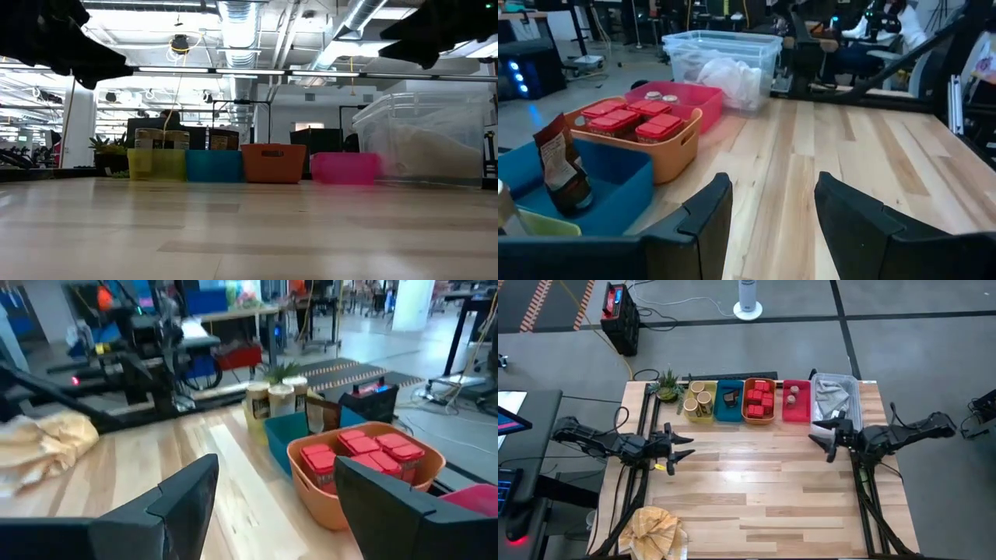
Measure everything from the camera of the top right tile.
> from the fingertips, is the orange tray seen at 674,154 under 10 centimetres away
no
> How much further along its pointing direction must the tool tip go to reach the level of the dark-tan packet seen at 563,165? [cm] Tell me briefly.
Estimated 17.8 centimetres.
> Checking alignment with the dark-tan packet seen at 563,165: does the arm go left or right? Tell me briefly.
Left.
